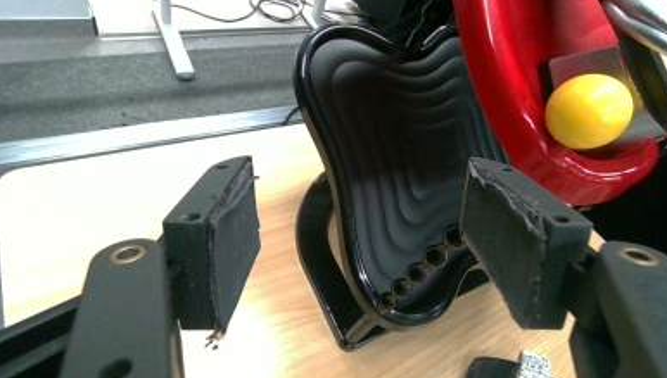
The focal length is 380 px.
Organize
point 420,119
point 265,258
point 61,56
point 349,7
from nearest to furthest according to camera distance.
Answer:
1. point 420,119
2. point 265,258
3. point 61,56
4. point 349,7

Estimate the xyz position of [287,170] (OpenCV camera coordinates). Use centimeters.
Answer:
(-6.5, -2.7, 53.4)

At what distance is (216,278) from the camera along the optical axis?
0.260 ft

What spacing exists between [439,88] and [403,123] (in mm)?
75

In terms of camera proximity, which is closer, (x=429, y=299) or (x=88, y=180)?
(x=429, y=299)

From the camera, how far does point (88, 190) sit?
43.1 cm

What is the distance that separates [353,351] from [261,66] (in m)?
1.52

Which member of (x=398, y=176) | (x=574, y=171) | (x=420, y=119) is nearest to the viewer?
(x=574, y=171)

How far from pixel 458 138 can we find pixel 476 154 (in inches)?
1.24

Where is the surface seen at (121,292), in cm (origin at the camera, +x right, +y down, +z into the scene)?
(-3.4, 1.7, 6.1)

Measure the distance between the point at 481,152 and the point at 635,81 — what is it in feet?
0.98

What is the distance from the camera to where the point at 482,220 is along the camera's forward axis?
0.10 metres

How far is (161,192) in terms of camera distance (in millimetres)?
457

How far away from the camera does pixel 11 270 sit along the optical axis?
14.22 inches

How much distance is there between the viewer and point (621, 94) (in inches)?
5.80

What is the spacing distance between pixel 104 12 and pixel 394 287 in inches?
72.92

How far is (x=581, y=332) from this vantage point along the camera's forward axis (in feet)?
0.23

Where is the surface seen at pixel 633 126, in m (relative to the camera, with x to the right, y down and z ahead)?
(0.134, -0.028, 0.165)

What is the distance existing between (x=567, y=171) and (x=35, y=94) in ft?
5.18

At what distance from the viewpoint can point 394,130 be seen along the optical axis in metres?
0.39

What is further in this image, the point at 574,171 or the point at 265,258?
the point at 265,258

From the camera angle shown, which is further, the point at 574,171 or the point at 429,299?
the point at 429,299

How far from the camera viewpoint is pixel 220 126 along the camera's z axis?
1.40m
